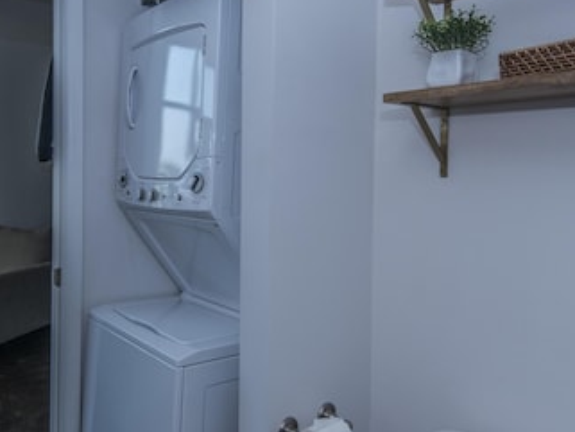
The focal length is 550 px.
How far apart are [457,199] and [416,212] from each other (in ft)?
0.37

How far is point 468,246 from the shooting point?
131 centimetres

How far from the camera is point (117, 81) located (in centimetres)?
187

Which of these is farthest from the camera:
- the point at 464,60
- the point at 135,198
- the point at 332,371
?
the point at 135,198

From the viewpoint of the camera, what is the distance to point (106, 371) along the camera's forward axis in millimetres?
1719

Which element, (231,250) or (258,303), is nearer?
(258,303)

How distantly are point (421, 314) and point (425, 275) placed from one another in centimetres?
10

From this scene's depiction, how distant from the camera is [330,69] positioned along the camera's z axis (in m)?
1.32

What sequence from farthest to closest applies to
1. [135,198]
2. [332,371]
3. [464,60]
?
[135,198] → [332,371] → [464,60]

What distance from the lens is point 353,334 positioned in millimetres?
1446

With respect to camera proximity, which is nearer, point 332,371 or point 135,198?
point 332,371

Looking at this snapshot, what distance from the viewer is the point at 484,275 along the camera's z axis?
128cm

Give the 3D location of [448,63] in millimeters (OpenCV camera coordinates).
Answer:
(338, -325, 1180)

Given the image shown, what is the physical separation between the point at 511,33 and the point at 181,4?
0.89 meters

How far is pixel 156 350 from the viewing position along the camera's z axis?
149 centimetres

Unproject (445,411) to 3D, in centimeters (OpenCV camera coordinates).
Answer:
(37, 46, 137)

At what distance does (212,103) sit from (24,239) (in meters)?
2.90

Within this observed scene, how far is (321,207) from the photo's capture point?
4.37 feet

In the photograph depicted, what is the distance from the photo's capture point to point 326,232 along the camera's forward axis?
135 cm

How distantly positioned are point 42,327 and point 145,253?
228 centimetres

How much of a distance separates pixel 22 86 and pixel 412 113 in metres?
3.94

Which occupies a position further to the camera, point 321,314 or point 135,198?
point 135,198

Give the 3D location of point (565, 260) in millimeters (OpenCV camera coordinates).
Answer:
(552, 86, 1163)
